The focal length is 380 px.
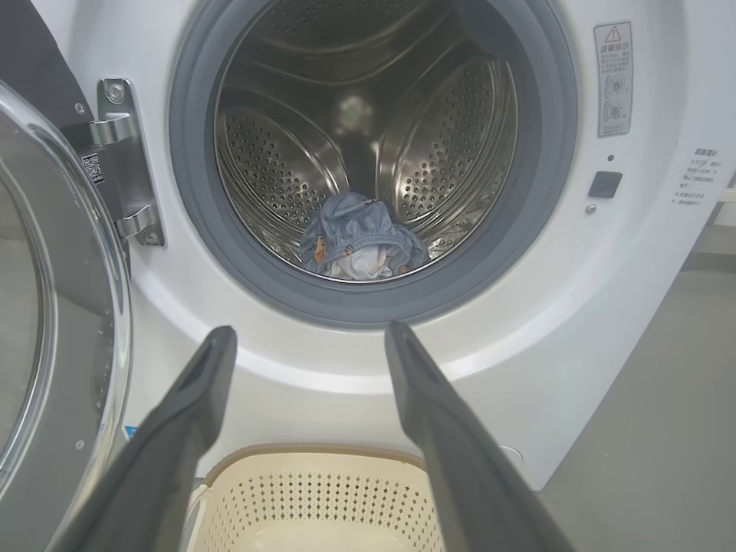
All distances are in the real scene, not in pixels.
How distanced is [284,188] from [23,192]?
1.380 ft

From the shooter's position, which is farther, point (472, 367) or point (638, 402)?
point (638, 402)

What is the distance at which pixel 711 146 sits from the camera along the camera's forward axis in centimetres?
28.8

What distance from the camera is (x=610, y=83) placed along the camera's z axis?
27.5 centimetres

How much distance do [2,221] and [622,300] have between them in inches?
18.27

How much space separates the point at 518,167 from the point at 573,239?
80 mm

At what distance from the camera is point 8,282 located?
0.180 m

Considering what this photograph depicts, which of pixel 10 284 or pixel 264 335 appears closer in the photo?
pixel 10 284

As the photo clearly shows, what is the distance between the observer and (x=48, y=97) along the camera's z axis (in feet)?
0.628

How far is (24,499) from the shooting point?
0.634ft

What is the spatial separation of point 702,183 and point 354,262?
12.31 inches

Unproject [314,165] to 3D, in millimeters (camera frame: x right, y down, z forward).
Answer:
(-83, -173, 580)

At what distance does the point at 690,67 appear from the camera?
25.9 centimetres

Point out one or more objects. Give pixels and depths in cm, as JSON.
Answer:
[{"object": "steel drum", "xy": [290, 153], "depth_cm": 56.3}, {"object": "metal hinge", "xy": [126, 161], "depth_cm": 25.7}]

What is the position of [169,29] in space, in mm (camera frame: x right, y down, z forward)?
(-133, -168, 230)

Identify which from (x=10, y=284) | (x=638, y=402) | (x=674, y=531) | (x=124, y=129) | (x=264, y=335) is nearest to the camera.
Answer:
(x=10, y=284)

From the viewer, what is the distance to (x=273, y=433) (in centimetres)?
44.0

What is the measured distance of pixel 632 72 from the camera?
0.271 metres
